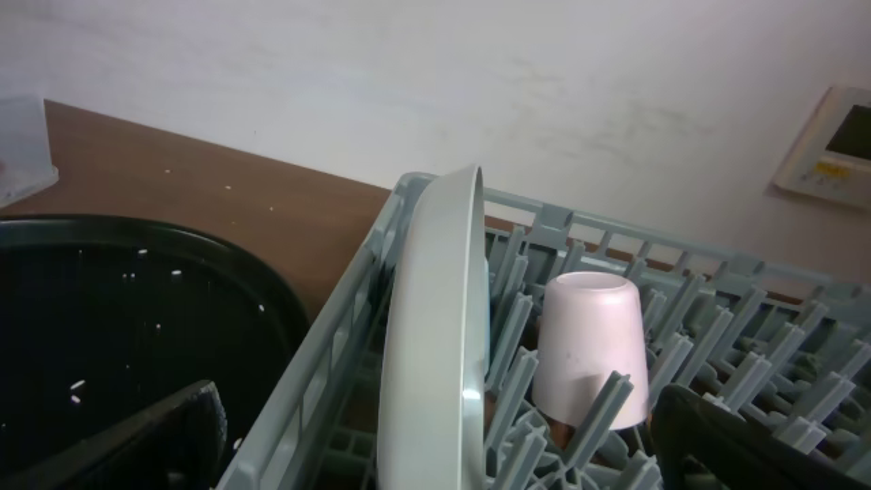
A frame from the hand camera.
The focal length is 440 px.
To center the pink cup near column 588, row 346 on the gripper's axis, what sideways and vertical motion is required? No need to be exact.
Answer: Right 9 cm and down 10 cm
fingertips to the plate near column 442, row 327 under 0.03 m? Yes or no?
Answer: Yes
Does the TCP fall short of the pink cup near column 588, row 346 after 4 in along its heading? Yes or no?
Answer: Yes
